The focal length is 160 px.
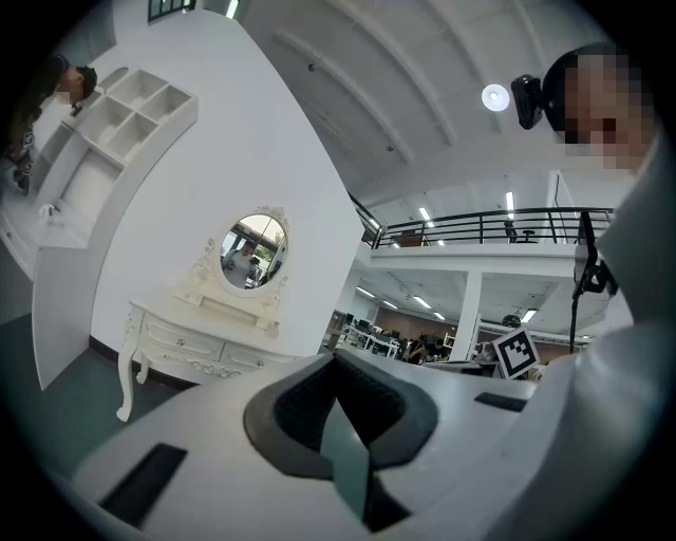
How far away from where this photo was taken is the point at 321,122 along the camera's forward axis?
12.423ft

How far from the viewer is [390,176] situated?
4764mm

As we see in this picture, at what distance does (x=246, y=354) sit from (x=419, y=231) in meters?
4.17

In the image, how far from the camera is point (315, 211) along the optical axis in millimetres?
1355

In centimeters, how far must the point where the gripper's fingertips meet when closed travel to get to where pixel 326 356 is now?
1.9

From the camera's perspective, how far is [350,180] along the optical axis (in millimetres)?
5493

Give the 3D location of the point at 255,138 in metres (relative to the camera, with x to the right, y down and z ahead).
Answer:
(-0.662, -1.047, 0.967)

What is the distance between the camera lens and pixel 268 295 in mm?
1133

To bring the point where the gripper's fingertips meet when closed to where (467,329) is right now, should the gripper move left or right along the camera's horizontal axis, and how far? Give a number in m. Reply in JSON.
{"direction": "right", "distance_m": 1.933}

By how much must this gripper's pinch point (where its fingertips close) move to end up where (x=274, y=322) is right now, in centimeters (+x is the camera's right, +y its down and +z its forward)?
(-42.7, 28.9, 86.1)

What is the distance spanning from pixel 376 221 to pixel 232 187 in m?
3.73

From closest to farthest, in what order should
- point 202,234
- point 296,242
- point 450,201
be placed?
1. point 202,234
2. point 296,242
3. point 450,201

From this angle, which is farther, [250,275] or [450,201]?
[450,201]

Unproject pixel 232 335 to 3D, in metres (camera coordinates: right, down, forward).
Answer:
(-0.536, 0.332, 0.691)

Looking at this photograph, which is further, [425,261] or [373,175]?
[373,175]

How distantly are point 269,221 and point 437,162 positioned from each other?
16.866 feet

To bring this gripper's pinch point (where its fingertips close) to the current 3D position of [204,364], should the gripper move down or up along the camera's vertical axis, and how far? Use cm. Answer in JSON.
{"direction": "down", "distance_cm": 39.3}

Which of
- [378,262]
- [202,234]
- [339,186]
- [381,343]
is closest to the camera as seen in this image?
[202,234]

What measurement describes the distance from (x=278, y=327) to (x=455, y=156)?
5677 mm

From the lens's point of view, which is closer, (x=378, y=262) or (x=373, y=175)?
(x=378, y=262)

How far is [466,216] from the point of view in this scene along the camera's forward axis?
2.83 metres

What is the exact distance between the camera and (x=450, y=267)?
248.4 cm

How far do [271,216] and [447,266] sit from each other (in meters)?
2.85

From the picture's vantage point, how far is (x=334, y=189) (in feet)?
4.87

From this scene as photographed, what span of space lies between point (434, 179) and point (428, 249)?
2.68 meters

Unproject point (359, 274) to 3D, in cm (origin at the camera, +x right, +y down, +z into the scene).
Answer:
(69.6, 12.6, 519.7)

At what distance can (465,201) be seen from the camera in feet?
13.59
